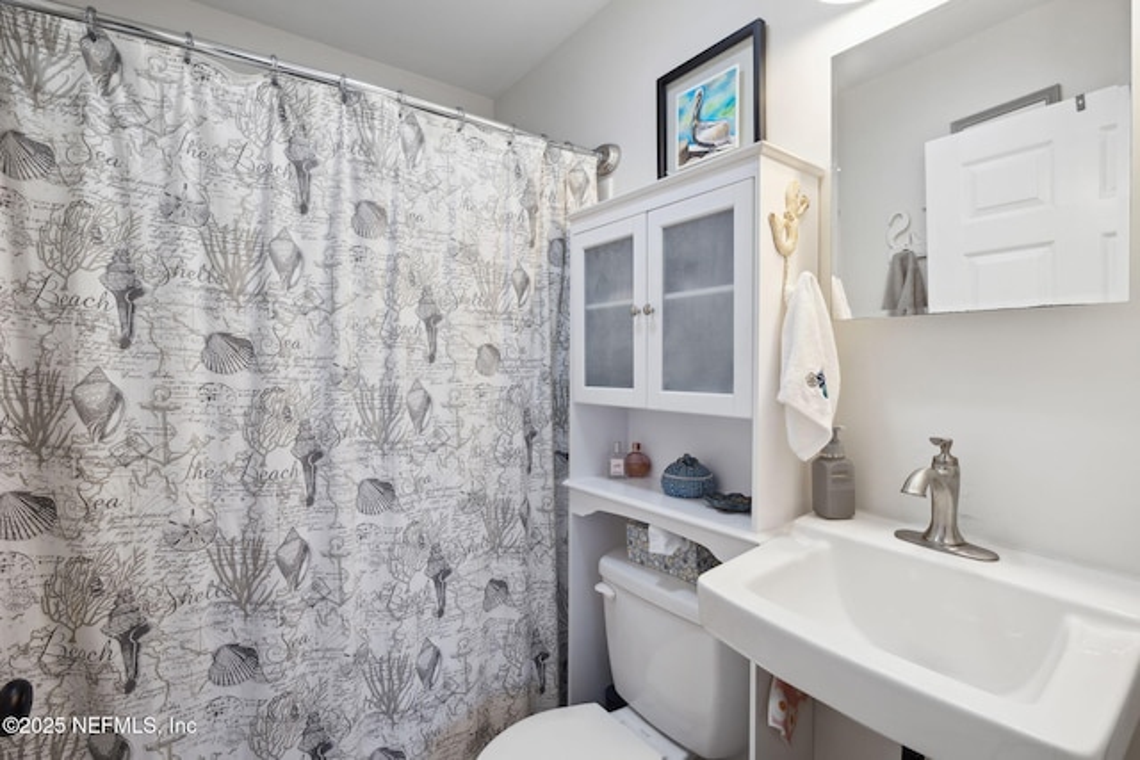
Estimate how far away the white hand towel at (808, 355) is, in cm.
104.7
